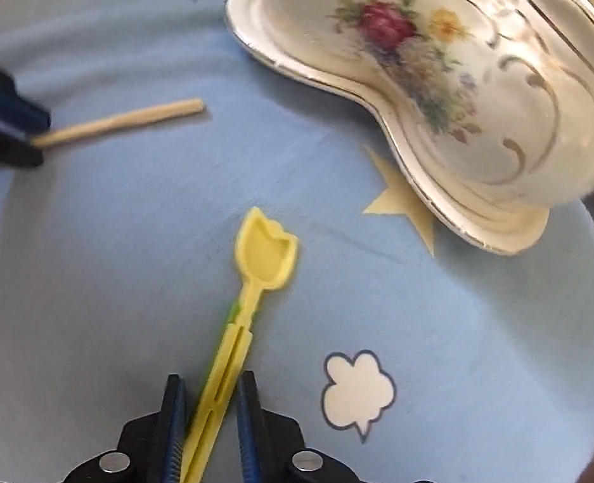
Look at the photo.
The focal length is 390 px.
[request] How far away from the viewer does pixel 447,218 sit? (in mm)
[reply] 146 millimeters
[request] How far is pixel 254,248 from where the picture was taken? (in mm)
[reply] 139 millimeters
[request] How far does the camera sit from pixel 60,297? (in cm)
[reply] 11.7 centimeters
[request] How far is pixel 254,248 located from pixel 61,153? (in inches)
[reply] 3.5 inches
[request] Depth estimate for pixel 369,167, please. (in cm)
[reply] 17.1 centimeters
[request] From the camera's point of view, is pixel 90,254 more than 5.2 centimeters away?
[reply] yes
